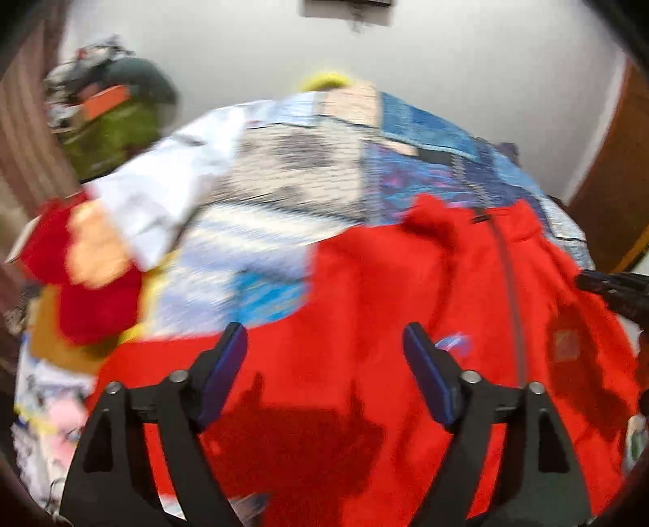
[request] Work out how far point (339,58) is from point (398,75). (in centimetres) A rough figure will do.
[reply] Around 31 centimetres.
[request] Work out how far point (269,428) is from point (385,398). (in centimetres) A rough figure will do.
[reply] Around 11 centimetres.
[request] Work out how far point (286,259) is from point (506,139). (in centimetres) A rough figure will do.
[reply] Around 169 centimetres.
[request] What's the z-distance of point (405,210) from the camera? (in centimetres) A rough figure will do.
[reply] Approximately 36 centimetres.
